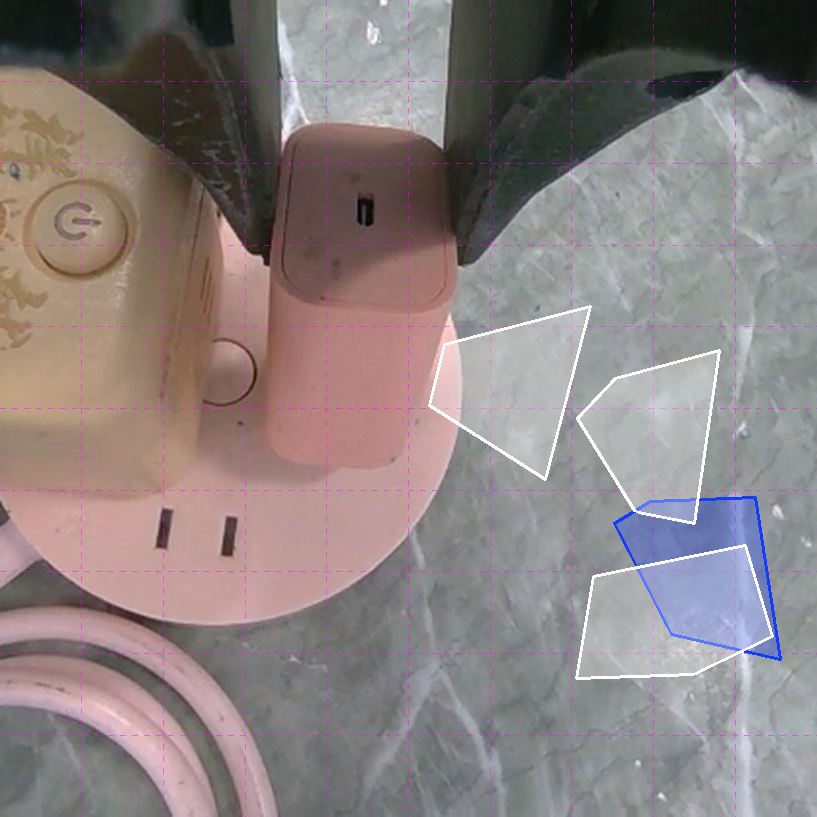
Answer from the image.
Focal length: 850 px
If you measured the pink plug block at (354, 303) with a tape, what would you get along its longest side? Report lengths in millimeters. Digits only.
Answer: 61
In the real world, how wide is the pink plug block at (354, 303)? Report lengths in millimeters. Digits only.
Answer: 26
